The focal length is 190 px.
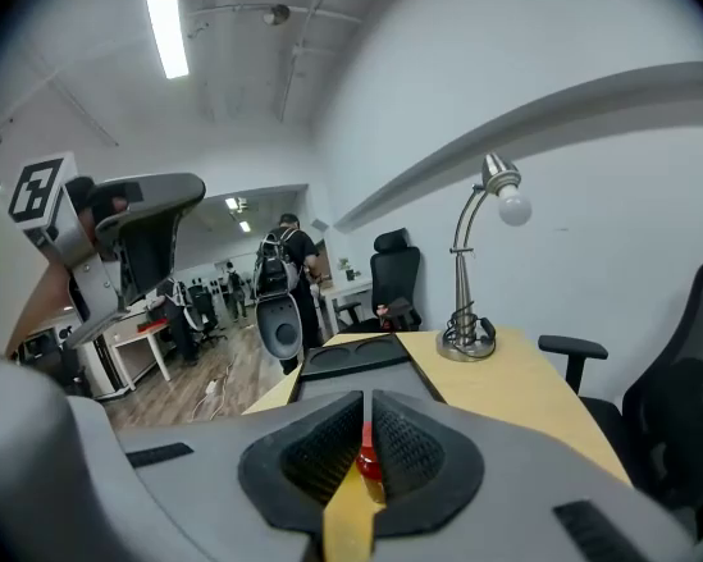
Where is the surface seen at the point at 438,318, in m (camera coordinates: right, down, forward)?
(0.646, 0.271, 1.337)

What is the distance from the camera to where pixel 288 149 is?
2378mm

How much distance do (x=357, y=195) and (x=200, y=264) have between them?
4.915 metres

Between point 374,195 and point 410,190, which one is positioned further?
point 374,195

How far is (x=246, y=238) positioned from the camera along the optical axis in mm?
4906

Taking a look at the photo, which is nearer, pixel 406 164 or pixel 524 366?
pixel 524 366

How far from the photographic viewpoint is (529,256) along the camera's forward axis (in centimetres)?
68.9

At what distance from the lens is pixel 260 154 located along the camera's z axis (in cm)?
225.2

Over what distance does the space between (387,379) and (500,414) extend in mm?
188

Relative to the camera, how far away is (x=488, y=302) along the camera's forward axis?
934mm

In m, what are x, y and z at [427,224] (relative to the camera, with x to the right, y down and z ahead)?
(0.516, -0.396, 1.263)

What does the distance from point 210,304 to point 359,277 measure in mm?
3150

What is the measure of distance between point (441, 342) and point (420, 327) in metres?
1.204

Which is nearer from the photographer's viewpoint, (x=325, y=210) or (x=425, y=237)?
(x=425, y=237)

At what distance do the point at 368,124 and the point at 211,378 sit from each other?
3168 mm

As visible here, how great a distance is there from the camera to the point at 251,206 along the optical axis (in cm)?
463.2

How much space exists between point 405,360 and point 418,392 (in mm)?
77

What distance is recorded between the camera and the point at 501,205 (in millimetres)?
225

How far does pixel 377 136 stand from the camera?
1.269 meters

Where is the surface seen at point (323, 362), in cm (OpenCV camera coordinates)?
(-5.5, 15.4, 34.5)

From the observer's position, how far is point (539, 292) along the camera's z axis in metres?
0.664

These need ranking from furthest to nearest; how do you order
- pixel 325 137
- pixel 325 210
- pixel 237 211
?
pixel 237 211 > pixel 325 210 > pixel 325 137

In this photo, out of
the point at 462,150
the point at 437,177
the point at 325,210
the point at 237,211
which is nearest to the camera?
the point at 462,150
